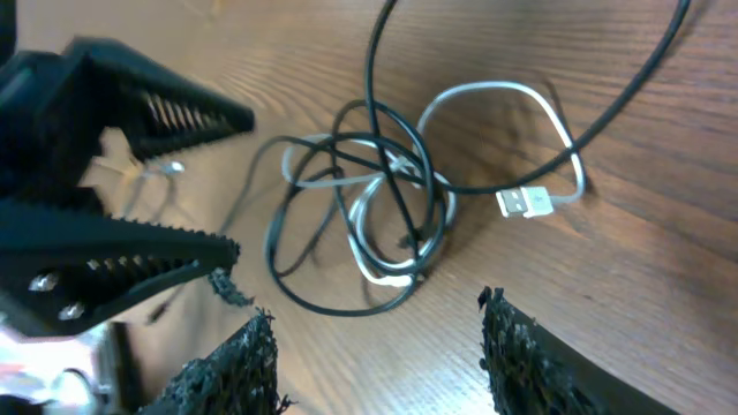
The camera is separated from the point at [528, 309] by 19.7 cm.
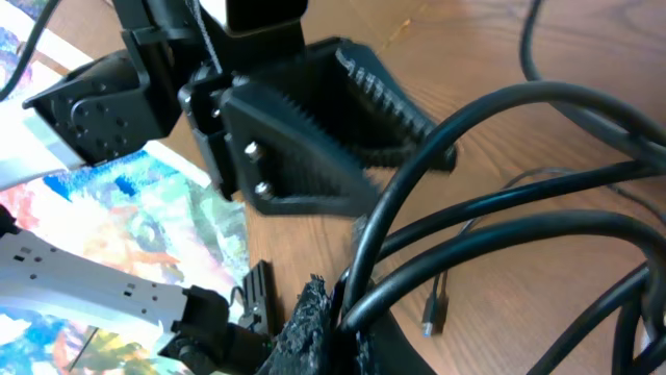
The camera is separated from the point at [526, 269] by 32.2 cm.
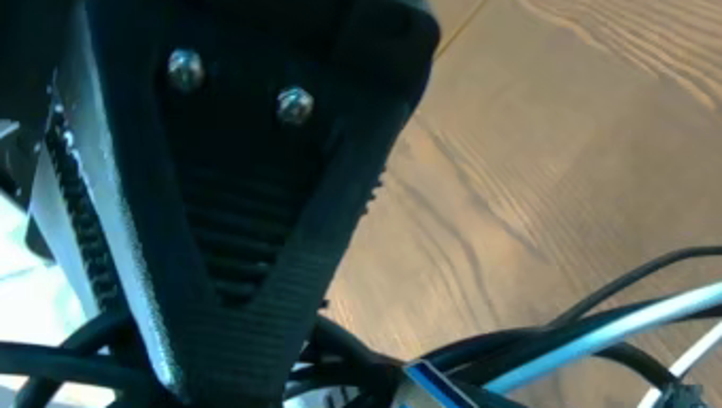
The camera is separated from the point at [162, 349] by 9.2 cm.
